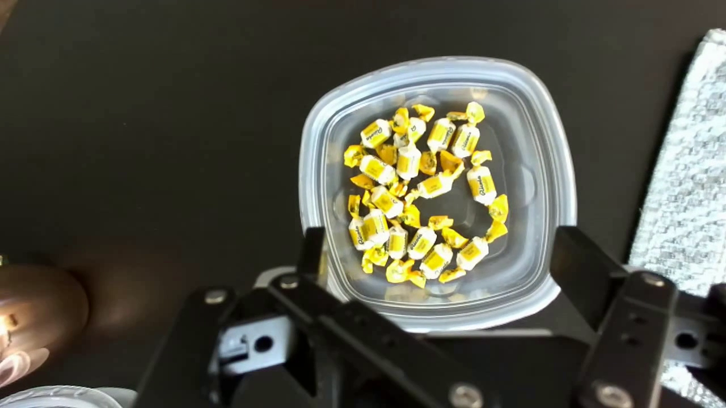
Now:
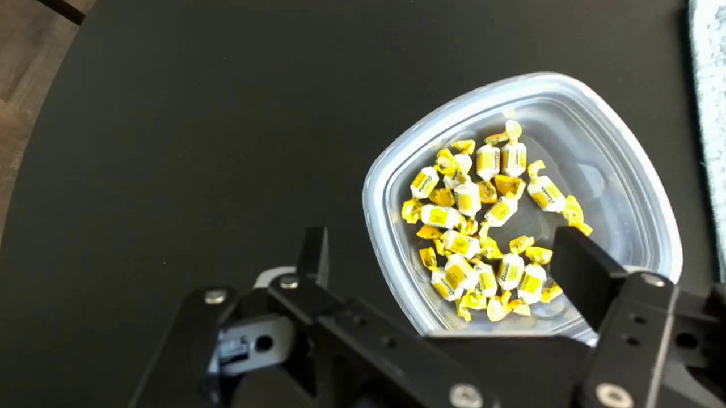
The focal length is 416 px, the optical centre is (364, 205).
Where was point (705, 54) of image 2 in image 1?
[689, 103]
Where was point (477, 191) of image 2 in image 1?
[418, 158]
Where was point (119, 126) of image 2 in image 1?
out of view
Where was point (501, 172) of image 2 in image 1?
[448, 149]
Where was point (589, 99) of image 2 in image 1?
[543, 106]
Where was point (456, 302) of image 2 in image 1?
[362, 253]
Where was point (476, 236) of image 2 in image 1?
[402, 199]
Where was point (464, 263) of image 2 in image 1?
[381, 220]
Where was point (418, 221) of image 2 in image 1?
[356, 167]
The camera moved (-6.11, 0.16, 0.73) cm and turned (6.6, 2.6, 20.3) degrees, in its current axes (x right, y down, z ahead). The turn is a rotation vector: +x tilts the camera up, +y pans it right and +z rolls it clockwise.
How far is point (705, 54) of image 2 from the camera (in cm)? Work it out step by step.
In image 1: (689, 103)
Lens distortion: small
Without the rotation = (689, 103) rotated by (-6.6, -2.6, -20.3) degrees = (606, 59)
Disparity in x = 606 − 705 = -99 px
Pixels from centre = 606 − 364 = 242 px
Depth = (focal length × move right − pixels from centre × move ahead) ÷ disparity = (416 × (-6.11) − 242 × 0.73) ÷ (-99) = (-2541.76 − 176.66) ÷ (-99) = -2718.42 ÷ (-99) = 27.5 cm
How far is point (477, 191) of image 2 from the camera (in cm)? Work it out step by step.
In image 1: (418, 158)
Lens distortion: small
Without the rotation = (418, 158) rotated by (-6.6, -2.6, -20.3) degrees = (388, 193)
Disparity in x = 388 − 477 = -89 px
Pixels from centre = 388 − 364 = 24 px
Depth = (focal length × move right − pixels from centre × move ahead) ÷ disparity = (416 × (-6.11) − 24 × 0.73) ÷ (-89) = (-2541.76 − 17.52) ÷ (-89) = -2559.28 ÷ (-89) = 28.8 cm
